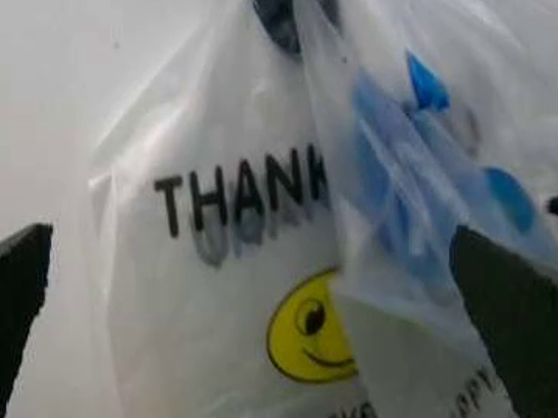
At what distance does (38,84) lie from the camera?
0.31 meters

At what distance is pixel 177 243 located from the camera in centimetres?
31.8

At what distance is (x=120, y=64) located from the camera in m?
0.33

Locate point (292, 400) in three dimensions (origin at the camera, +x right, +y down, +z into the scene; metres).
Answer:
(0.009, 0.099, 0.349)

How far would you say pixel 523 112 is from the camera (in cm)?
38.9

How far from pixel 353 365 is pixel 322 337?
0.03m

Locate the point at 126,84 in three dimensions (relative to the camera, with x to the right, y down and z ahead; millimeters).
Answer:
(-102, -62, 332)

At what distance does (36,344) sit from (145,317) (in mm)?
75

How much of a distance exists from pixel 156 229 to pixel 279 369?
0.364ft

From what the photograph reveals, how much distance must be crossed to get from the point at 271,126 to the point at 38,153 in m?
0.15

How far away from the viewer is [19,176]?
0.30 m

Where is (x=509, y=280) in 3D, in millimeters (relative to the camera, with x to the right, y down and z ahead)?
(47, 11, 111)

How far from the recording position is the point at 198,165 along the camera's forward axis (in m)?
0.32

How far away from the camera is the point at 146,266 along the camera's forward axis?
12.27 inches

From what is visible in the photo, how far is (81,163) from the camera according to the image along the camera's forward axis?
0.32m

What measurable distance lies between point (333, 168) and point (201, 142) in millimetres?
91

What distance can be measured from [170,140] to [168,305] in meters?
0.08

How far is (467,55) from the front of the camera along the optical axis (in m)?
0.38
